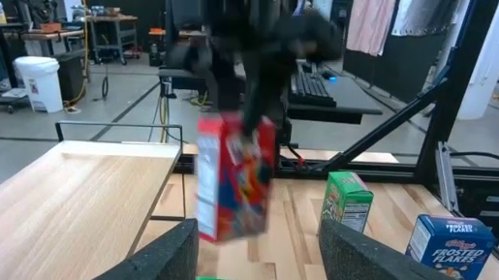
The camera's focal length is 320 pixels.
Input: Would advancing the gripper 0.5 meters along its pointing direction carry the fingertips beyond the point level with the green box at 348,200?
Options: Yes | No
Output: Yes
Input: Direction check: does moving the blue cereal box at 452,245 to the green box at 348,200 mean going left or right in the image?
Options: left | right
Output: left
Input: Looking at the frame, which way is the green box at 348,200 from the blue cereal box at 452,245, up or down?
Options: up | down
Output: up
